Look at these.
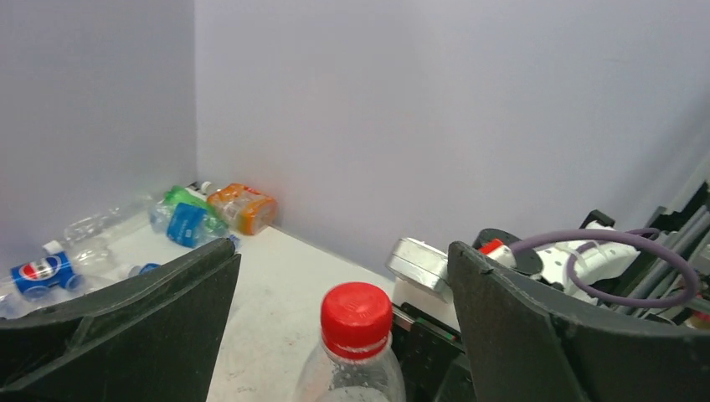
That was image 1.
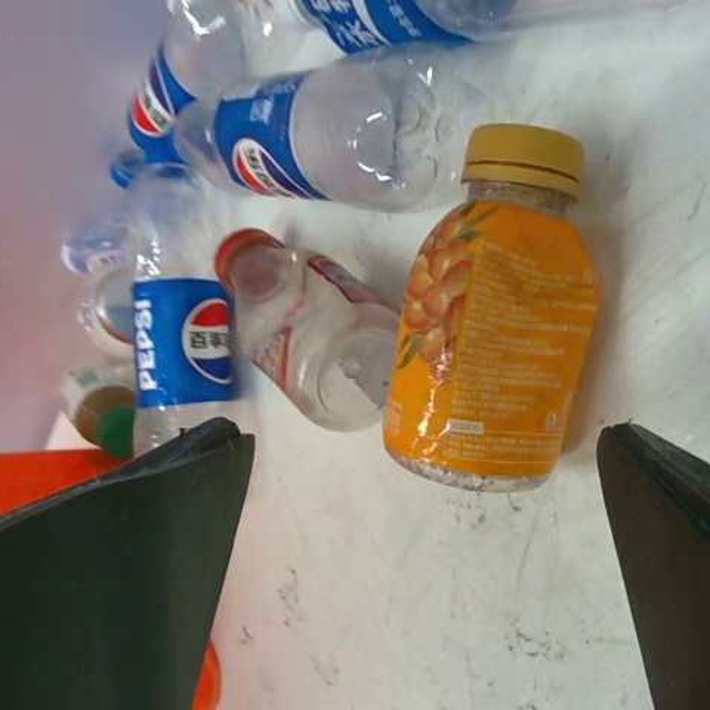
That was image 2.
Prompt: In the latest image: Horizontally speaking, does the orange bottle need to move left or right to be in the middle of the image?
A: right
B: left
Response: B: left

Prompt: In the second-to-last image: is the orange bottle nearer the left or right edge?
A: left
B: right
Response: A: left

